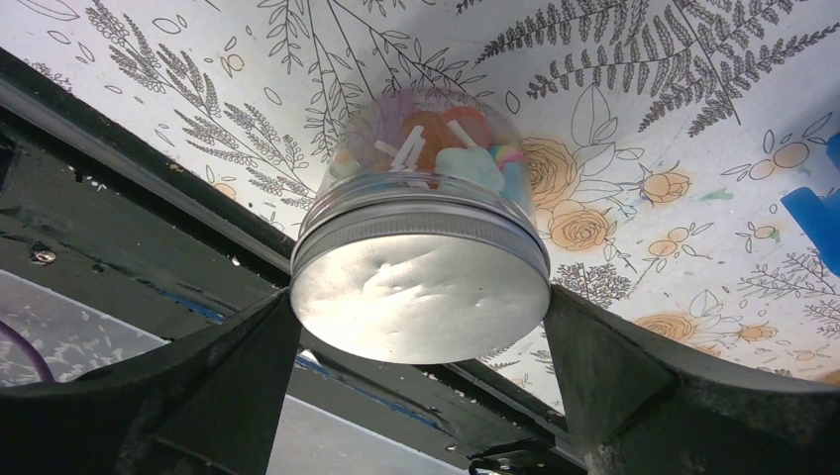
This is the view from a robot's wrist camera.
fingertip distance (the lid at (421, 272)) - 3.5 cm
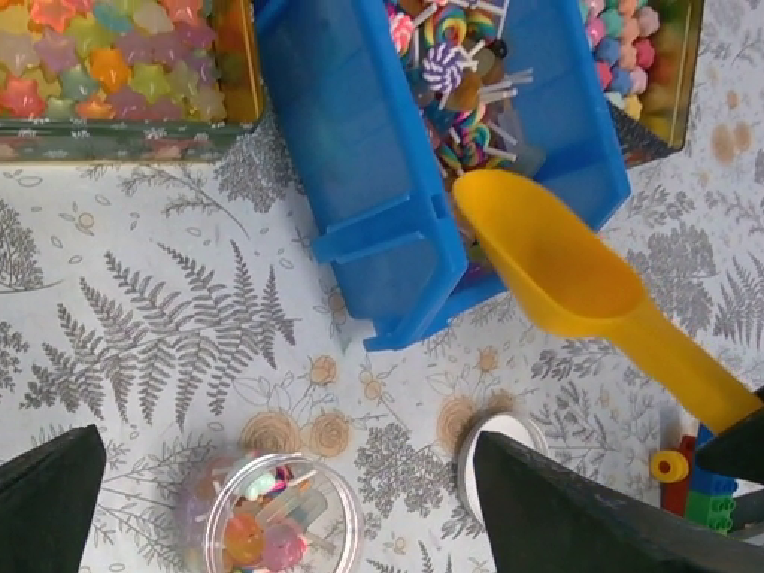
fingertip distance (the yellow scoop) - 25.4 cm
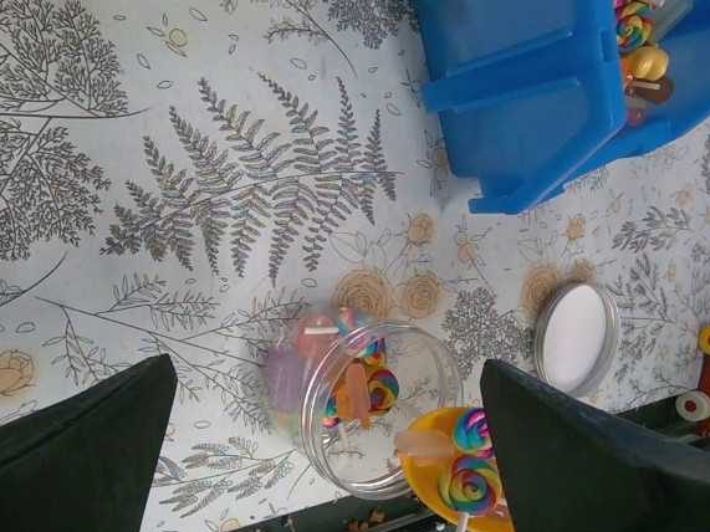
fingertip distance (the jar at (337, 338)) - 11.6 cm
